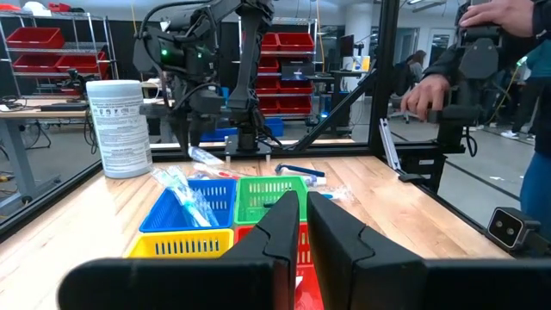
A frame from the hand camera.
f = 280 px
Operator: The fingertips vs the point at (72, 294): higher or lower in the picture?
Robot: higher
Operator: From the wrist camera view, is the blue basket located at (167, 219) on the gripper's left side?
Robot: yes
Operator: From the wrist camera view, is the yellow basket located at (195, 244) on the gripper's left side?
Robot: yes
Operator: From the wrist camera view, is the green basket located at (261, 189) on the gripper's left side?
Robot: yes
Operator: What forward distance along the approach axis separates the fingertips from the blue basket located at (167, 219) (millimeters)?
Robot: 249 millimeters
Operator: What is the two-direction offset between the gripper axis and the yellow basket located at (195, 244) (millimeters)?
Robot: left: 109 millimeters, then down: 155 millimeters
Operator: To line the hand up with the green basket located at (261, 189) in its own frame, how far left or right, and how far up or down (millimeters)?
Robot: left: 41 millimeters, then down: 166 millimeters
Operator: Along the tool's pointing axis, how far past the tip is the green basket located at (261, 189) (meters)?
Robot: 0.350 meters
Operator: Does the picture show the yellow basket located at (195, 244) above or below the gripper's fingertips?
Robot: below
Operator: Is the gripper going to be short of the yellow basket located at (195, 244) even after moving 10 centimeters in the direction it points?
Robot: yes
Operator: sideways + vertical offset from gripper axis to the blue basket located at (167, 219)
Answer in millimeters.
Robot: left: 170 millimeters, then down: 163 millimeters
